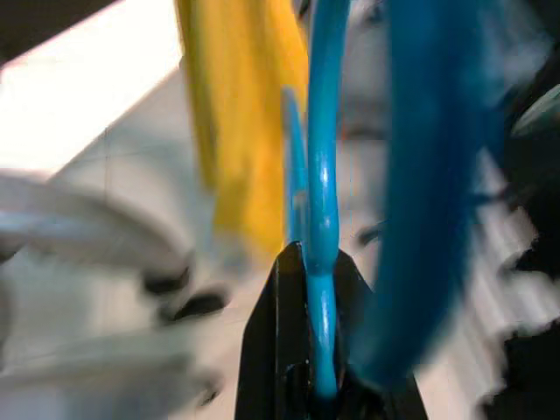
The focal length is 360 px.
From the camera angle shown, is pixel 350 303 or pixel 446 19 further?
pixel 350 303

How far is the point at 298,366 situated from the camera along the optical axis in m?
0.066

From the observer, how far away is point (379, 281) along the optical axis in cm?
6.2

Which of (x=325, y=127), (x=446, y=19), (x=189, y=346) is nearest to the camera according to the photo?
(x=446, y=19)

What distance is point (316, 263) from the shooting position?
0.073 metres

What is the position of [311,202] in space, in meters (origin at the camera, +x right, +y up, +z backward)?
(0.006, 0.000, -0.070)

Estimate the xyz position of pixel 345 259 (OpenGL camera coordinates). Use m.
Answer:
(0.015, -0.013, -0.085)

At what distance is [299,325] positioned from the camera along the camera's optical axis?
7.0 centimetres

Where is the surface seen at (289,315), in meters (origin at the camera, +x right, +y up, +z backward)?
(0.002, -0.023, -0.072)

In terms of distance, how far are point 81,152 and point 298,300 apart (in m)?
1.012

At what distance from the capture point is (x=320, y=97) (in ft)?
0.239

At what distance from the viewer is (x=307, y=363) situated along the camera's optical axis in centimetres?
6.6

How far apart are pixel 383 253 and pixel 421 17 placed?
3.7cm

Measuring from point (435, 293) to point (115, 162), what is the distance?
99.3 centimetres

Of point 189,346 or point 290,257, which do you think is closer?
point 290,257

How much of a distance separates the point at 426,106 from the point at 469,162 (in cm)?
1.1

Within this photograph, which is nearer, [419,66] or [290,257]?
[419,66]

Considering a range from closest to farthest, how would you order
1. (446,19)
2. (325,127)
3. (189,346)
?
(446,19) → (325,127) → (189,346)

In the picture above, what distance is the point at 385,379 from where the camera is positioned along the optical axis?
0.214ft

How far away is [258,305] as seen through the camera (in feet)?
0.260

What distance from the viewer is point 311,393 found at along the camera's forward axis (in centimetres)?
6.5

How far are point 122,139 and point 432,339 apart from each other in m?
1.025
